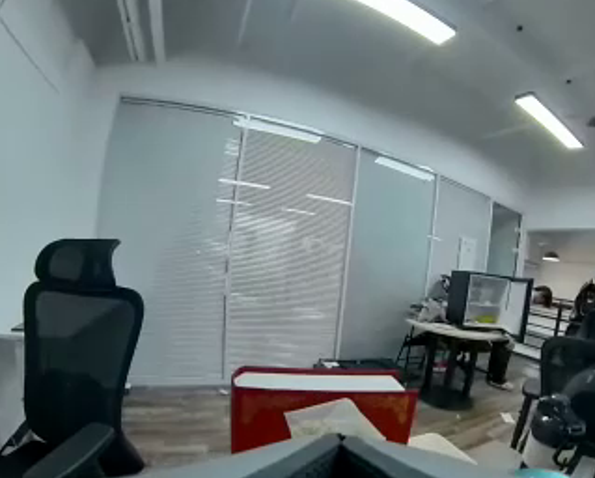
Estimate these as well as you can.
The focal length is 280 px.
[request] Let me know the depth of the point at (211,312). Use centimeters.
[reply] 236.4 centimeters
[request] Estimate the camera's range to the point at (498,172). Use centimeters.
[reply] 355.7 centimeters
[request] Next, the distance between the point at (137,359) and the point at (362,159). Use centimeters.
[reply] 280.2 centimeters
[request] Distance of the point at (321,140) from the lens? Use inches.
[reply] 108.1 inches
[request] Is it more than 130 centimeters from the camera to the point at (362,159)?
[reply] yep
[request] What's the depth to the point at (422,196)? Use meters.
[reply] 3.088 meters
